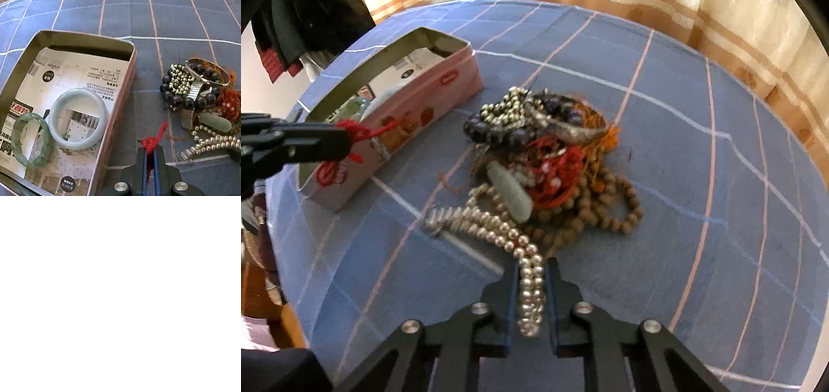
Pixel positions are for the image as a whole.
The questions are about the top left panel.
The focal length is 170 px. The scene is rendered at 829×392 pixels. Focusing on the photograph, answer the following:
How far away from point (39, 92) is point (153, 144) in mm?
179

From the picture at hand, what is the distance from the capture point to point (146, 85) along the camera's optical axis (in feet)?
0.712

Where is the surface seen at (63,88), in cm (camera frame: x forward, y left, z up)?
(22.1, 7.7, 1.3)

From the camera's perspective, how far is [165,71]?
22.5cm

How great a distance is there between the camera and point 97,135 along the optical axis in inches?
7.13

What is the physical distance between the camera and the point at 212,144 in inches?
6.69

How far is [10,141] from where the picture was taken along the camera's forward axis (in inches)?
7.47

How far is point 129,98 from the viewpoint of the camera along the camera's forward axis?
0.211 meters

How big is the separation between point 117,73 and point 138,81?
3.0 cm

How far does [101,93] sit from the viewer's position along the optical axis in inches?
8.46

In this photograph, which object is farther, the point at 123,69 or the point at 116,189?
the point at 123,69

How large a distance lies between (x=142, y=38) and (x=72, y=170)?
208mm

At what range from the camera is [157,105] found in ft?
0.673

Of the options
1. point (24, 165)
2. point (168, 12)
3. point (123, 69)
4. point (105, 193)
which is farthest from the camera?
point (168, 12)

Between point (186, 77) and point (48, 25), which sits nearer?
point (186, 77)

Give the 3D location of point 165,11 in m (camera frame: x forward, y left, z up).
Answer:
(0.275, -0.076, 0.159)

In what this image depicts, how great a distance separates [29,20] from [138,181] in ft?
1.158
